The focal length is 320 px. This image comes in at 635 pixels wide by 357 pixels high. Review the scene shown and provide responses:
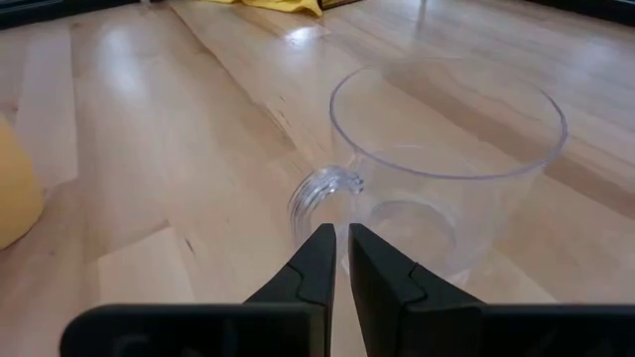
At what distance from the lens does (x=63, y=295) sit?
0.154m

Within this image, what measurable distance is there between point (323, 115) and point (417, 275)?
193 millimetres

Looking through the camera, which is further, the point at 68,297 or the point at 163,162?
the point at 163,162

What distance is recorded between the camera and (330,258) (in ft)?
0.258

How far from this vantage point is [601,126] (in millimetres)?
222

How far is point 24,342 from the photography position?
0.456ft

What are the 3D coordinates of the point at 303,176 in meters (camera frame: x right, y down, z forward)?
(-0.008, -0.003, 0.203)

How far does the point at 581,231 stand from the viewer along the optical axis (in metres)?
0.162

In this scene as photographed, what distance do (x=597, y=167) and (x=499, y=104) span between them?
79 mm

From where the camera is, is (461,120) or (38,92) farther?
(38,92)

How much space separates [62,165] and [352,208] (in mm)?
206

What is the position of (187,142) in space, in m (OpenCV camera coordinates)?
(-0.094, -0.028, 0.236)

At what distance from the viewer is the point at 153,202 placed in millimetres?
194

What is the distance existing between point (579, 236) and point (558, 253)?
18mm

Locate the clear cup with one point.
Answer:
(447, 174)

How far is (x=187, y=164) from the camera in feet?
0.715

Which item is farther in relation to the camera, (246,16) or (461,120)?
(246,16)

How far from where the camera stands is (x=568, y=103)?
24.3 cm
